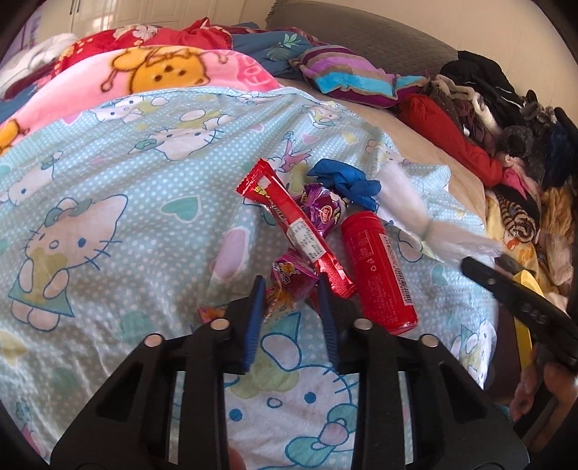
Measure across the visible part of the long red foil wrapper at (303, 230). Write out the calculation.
Physical size ≈ 9.6 cm
Edges: (249, 173), (348, 276)
Size in pixels = √((348 - 249)² + (276 - 173)²) = 143 px
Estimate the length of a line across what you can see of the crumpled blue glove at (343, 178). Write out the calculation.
Physical size ≈ 6.1 cm
Edges: (315, 164), (375, 196)
Size in pixels = √((375 - 315)² + (196 - 164)²) = 68 px
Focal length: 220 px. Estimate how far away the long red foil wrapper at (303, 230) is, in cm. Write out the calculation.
Depth = focal length · physical size / size in pixels = 220 · 9.6 / 143 = 14.8 cm
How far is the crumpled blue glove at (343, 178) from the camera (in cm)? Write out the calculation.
Depth = focal length · physical size / size in pixels = 220 · 6.1 / 68 = 19.7 cm
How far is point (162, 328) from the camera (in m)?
0.10
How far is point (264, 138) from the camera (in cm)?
23.0
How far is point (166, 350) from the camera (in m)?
0.06
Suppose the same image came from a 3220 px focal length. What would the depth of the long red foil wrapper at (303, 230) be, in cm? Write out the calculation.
Depth = focal length · physical size / size in pixels = 3220 · 9.6 / 143 = 216.2 cm
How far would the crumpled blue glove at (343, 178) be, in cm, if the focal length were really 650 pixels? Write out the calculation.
Depth = focal length · physical size / size in pixels = 650 · 6.1 / 68 = 58.3 cm
